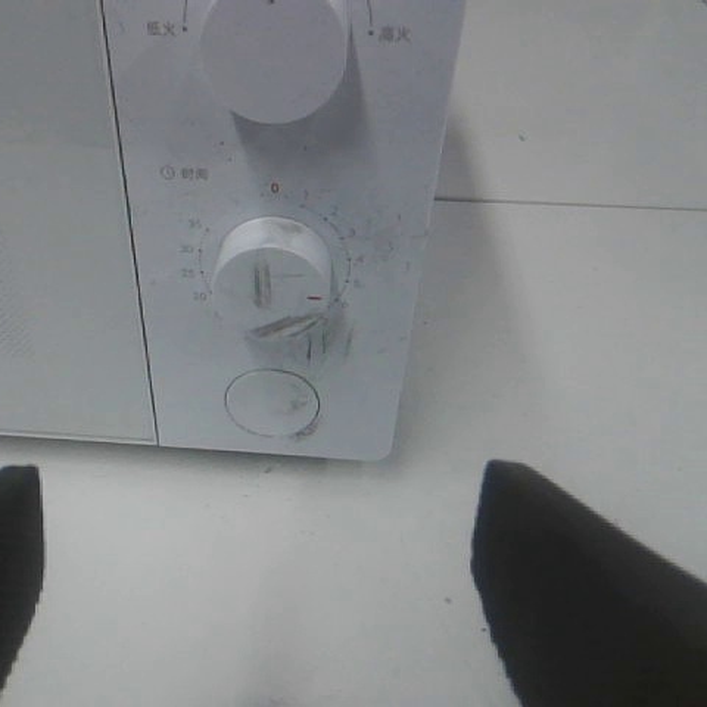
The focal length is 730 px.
| the round button L-R distance from jaws | 0.3 inches right. |
| the round button along-axis distance ahead of gripper | 5.7 inches. |
